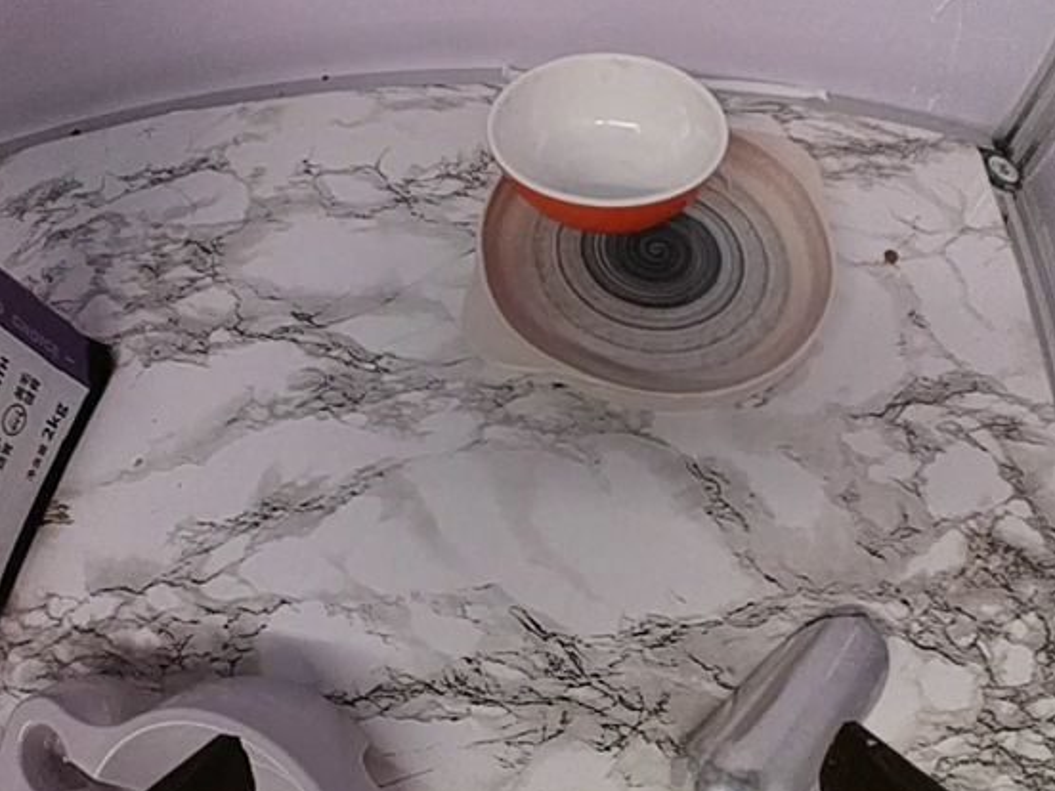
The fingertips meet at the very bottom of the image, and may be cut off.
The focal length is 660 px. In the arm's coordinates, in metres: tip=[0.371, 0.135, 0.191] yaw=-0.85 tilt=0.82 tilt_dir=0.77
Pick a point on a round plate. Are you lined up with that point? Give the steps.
Round plate: pixel (708, 302)
Going straight down, the gripper lands at: (560, 722)
Gap right in the image ≈ 0.080 m
Gap up in the image ≈ 0.194 m
Image right, in the arm's axes = (cos(yaw), sin(yaw)) = (cos(-0.85), sin(-0.85)) = (0.660, -0.751)
Image up, in the arm's axes = (-sin(yaw), cos(yaw)) = (0.751, 0.660)
Move = gap right × image right + gap up × image up = 0.080 × (0.660, -0.751) + 0.194 × (0.751, 0.660) = (0.198, 0.068) m
Target = tip + move = (0.371, 0.135) + (0.198, 0.068) = (0.569, 0.203) m
Distance to move = √(0.198² + 0.068²) = 0.209 m
Lined up (within 0.02 m)? 0.209 ≥ 0.02, so no
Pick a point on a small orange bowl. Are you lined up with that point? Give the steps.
Small orange bowl: pixel (610, 140)
Going straight down, the gripper lands at: (560, 722)
Gap right in the image ≈ 0.037 m
Gap up in the image ≈ 0.287 m
Image right, in the arm's axes = (cos(yaw), sin(yaw)) = (cos(-0.85), sin(-0.85)) = (0.660, -0.751)
Image up, in the arm's axes = (-sin(yaw), cos(yaw)) = (0.751, 0.660)
Move = gap right × image right + gap up × image up = 0.037 × (0.660, -0.751) + 0.287 × (0.751, 0.660) = (0.240, 0.162) m
Target = tip + move = (0.371, 0.135) + (0.240, 0.162) = (0.611, 0.297) m
Distance to move = √(0.240² + 0.162²) = 0.290 m
Lined up (within 0.02 m)? 0.290 ≥ 0.02, so no
